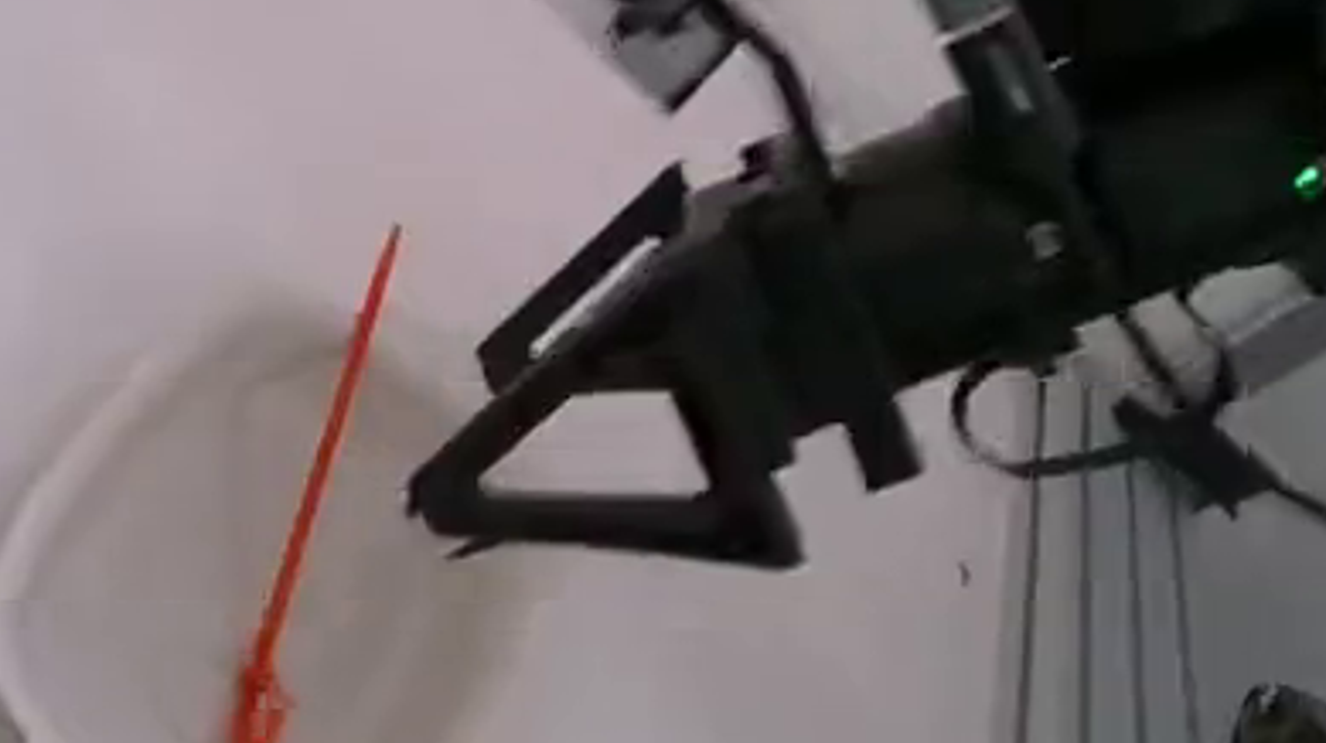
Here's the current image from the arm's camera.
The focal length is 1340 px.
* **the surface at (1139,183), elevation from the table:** 286 millimetres
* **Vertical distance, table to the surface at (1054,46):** 292 millimetres
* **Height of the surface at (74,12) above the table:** 0 millimetres
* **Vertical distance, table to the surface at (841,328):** 236 millimetres
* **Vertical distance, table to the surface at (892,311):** 235 millimetres
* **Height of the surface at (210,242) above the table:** 0 millimetres
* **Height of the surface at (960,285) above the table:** 249 millimetres
